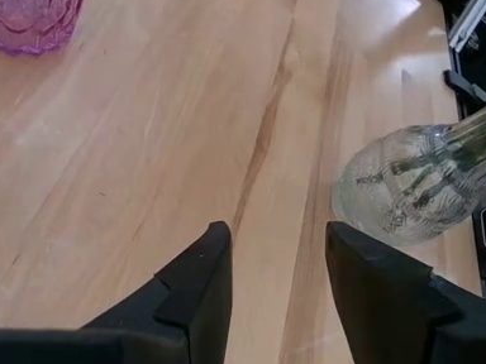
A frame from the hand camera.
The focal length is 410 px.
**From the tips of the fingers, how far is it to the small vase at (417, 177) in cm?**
16

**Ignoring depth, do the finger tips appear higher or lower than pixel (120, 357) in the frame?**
higher

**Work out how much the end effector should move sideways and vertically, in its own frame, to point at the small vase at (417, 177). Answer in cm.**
right: 9 / down: 3

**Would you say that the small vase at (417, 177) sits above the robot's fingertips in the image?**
yes

